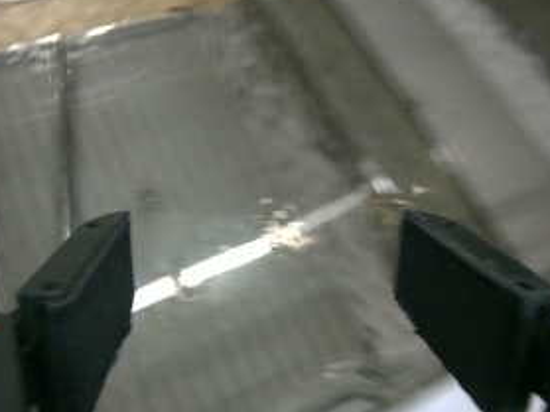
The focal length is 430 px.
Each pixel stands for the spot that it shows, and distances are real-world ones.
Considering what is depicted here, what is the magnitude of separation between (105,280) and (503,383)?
0.071m

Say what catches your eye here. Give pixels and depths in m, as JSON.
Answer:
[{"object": "thin metal chopstick", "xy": [263, 245], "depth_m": 0.231}]

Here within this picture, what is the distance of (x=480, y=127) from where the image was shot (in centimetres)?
30.4

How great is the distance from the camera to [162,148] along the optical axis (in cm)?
24.2

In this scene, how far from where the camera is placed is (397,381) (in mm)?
218

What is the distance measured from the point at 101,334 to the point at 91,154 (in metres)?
0.178

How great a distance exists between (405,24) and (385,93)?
75 mm

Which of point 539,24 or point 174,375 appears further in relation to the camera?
point 539,24

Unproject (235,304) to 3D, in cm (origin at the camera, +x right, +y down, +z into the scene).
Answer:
(-2.0, 4.9, 21.4)

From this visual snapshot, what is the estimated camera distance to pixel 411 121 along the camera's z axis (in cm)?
29.3

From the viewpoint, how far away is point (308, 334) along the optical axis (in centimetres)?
21.7

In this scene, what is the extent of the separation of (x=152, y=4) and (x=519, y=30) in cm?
25.9

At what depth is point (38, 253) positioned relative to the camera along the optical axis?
201 millimetres

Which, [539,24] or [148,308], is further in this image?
[539,24]

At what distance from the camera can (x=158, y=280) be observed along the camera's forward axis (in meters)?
0.210

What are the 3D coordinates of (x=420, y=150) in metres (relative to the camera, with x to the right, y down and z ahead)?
(0.092, -0.035, 0.283)

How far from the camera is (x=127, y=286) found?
0.302ft

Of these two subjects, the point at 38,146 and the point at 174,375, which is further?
the point at 38,146
